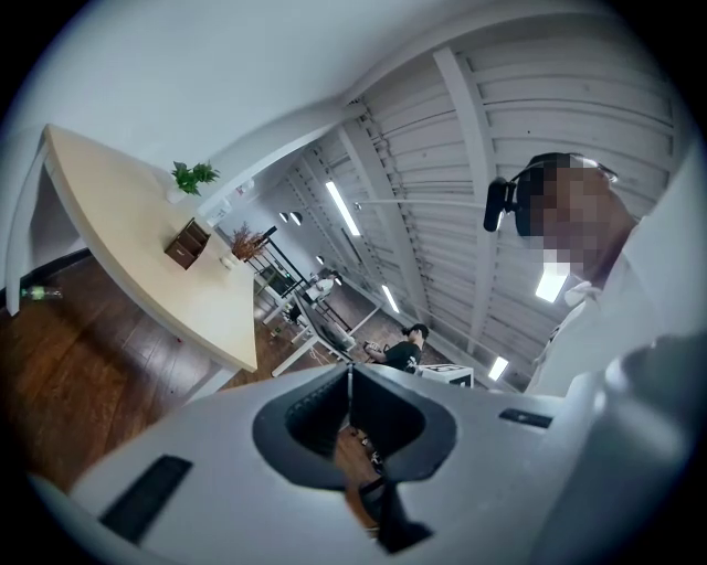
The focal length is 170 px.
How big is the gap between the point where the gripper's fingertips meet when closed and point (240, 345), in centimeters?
55.3

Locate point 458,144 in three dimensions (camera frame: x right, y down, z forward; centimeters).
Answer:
(113.2, -146.6, 129.5)

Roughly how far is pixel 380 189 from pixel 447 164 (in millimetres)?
1129

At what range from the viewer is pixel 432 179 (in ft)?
6.092

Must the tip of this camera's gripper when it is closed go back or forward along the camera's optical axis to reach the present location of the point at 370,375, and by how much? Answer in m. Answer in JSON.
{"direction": "back", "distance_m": 0.026}

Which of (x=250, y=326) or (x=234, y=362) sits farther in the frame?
(x=250, y=326)

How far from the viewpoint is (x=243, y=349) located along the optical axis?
1.566ft

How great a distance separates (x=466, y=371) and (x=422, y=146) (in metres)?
2.411

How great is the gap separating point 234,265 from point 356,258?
3.576 metres

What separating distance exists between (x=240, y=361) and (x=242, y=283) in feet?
1.903

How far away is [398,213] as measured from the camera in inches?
109.55

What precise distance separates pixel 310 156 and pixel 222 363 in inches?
172.81

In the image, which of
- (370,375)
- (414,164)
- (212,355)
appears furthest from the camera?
(414,164)

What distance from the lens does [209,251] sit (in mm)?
711

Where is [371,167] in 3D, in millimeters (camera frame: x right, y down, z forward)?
(297, -1784, 2301)

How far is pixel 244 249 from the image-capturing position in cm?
80.9

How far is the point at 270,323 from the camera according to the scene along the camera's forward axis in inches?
102.99

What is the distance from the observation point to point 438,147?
59.25 inches

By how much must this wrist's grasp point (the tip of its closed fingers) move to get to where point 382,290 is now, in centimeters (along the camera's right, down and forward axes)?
(75.1, 19.5, 405.0)

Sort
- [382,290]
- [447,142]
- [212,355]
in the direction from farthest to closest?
[382,290]
[447,142]
[212,355]

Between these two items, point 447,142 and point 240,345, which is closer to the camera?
point 240,345

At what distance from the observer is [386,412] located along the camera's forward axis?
0.068m

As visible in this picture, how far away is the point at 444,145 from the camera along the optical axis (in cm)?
142.5

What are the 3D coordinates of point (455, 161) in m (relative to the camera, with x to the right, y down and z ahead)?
(1.158, -1.348, 1.461)

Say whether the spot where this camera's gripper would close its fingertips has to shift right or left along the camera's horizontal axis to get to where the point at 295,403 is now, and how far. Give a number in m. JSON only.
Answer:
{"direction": "left", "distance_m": 0.032}

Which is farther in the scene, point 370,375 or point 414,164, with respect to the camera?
point 414,164

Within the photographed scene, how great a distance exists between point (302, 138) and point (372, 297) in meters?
3.399
